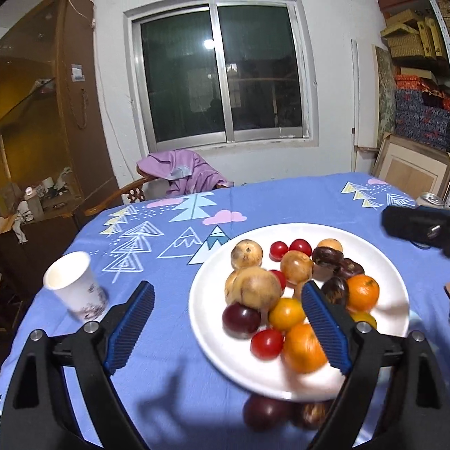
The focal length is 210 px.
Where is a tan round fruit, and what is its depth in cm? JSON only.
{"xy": [246, 253], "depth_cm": 27.4}
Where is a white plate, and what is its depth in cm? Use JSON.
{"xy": [268, 378], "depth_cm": 14.8}
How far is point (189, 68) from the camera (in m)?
1.100
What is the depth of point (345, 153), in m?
1.284
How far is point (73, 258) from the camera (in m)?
0.234
